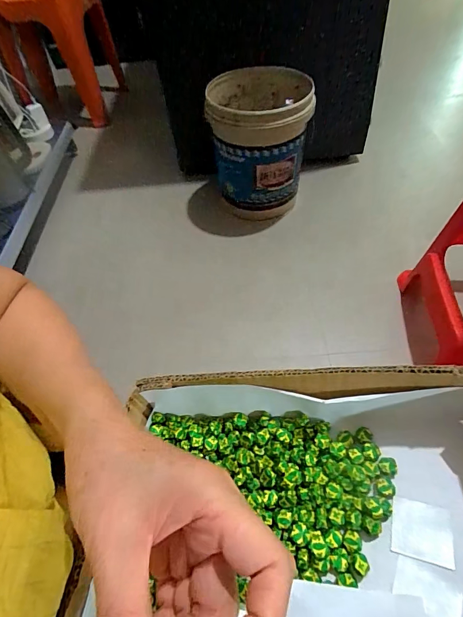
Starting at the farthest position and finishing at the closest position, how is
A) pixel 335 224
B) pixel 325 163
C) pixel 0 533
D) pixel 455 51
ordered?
pixel 455 51 > pixel 325 163 > pixel 335 224 > pixel 0 533

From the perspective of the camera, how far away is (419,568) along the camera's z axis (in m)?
0.216

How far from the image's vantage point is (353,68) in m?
0.845

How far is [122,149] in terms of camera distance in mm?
1504

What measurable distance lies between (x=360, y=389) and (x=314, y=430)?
5.4 centimetres

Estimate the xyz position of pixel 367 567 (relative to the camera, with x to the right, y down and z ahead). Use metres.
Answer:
(0.088, 0.166, 0.222)

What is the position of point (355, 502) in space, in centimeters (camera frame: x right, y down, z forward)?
(8.8, 13.8, 24.5)

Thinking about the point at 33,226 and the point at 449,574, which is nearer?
the point at 449,574

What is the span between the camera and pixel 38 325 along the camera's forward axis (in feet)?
0.912

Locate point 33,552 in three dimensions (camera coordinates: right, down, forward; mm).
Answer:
(-105, 130, 184)

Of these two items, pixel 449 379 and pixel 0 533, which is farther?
pixel 449 379

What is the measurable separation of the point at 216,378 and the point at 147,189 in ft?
3.397

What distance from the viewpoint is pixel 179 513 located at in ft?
0.483

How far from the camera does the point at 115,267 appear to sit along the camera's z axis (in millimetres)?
1043

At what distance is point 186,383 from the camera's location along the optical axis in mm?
290

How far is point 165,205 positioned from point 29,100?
23.59 inches

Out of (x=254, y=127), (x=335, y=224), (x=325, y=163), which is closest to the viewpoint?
(x=254, y=127)

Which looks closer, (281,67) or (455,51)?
(281,67)

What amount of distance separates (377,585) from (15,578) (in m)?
0.204

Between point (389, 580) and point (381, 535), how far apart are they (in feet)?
0.088

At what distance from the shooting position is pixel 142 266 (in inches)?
41.45

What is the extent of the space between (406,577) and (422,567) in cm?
1.3

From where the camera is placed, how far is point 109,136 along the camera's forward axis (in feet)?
4.891
